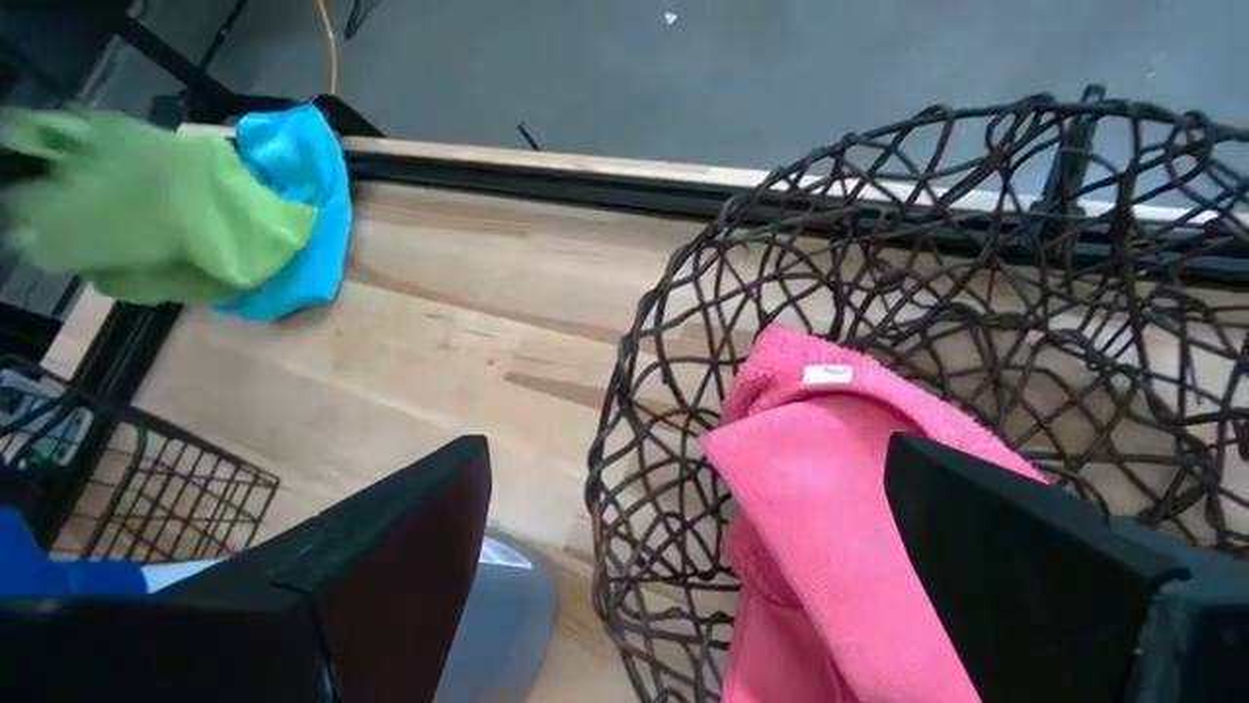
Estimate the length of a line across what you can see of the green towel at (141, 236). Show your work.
True size ~ 13.8 cm
Opposite edges: (127, 299), (167, 131)
Apparent size = sqrt((167 - 127)**2 + (299 - 131)**2) = 173 px
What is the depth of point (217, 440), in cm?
54.7
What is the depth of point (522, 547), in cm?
40.1
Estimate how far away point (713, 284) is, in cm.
41.3
